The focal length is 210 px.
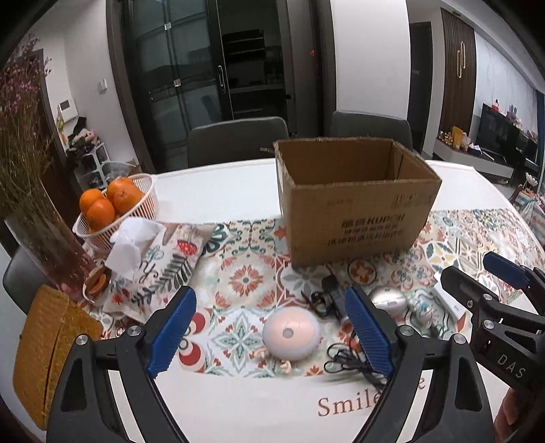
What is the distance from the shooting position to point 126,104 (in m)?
1.09

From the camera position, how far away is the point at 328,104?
3.921 ft

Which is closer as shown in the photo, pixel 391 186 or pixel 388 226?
pixel 391 186

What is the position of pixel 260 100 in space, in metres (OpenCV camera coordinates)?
(-0.080, -1.036, 1.418)

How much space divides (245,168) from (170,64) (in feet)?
4.17

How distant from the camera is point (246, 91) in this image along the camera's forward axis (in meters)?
1.36

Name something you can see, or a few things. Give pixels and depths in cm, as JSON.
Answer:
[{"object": "round pinkish-white dome", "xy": [291, 334], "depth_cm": 21.9}, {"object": "patterned runner", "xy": [244, 279], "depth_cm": 32.1}]

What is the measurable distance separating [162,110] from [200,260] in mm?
1516

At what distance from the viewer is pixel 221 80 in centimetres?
113.7

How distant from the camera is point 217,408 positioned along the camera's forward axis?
0.592ft

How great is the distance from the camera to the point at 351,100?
114.0 centimetres

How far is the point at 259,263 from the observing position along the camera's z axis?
34.1 centimetres

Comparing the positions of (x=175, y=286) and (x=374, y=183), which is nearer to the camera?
(x=374, y=183)

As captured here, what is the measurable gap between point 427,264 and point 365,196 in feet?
0.67

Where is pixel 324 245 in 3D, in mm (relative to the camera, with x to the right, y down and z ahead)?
(77, 19, 289)

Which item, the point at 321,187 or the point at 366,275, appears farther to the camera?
the point at 366,275

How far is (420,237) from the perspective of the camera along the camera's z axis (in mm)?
342

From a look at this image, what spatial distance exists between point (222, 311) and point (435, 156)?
3044 mm
